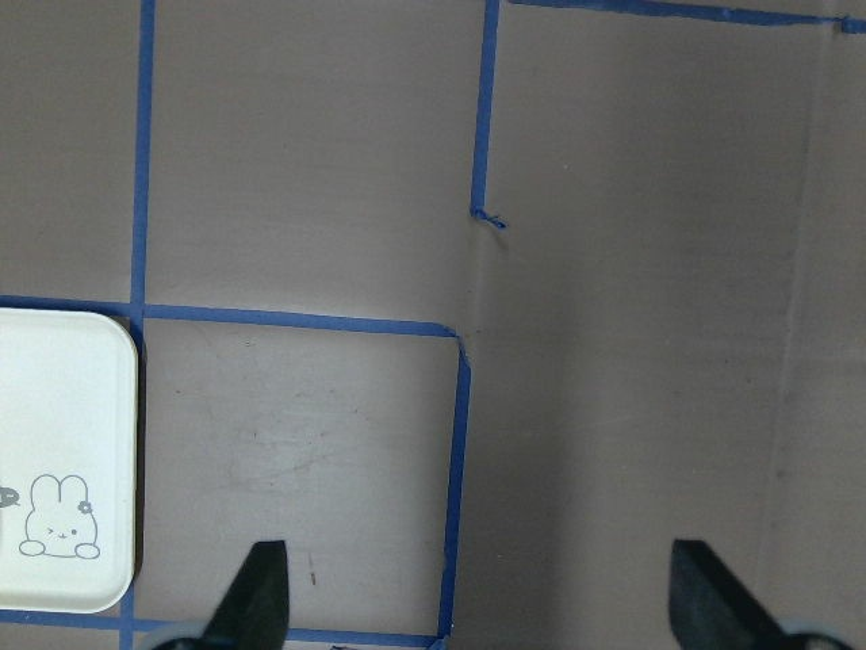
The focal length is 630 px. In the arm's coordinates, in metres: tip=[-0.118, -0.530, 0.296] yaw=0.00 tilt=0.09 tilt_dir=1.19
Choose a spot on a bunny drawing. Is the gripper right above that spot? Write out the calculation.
Bunny drawing: pixel (61, 524)
Where the gripper would land: (443, 391)
Offset right in the picture ≈ -0.287 m
Offset up in the picture ≈ -0.094 m
Picture right, in the arm's axes = (cos(yaw), sin(yaw)) = (cos(0.00), sin(0.00)) = (1.000, 0.000)
Picture up, in the arm's axes = (-sin(yaw), cos(yaw)) = (0.000, 1.000)
Move = offset right × picture right + offset up × picture up = -0.287 × (1.000, 0.000) + (-0.094) × (0.000, 1.000) = (-0.287, -0.094) m
Target = tip + move = (-0.118, -0.530) + (-0.287, -0.094) = (-0.405, -0.624) m
Length of the move = √((-0.287)² + (-0.094)²) = 0.302 m
Lined up (within 0.02 m)? 0.302 ≥ 0.02, so no
